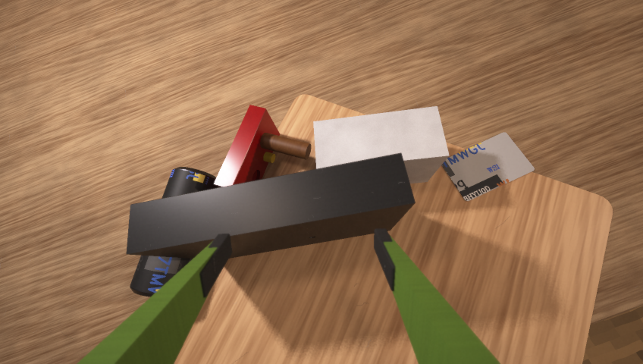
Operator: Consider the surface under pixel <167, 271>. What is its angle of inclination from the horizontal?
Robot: 40 deg.
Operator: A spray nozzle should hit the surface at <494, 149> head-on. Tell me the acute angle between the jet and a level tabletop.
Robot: 90 deg.
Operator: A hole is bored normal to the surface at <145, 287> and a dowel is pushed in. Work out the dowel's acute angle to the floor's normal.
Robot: 8 deg.
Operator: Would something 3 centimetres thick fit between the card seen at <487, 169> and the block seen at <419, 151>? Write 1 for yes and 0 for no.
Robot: 0
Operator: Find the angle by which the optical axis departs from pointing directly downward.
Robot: 19 deg.
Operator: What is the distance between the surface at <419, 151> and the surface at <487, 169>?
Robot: 12 centimetres.
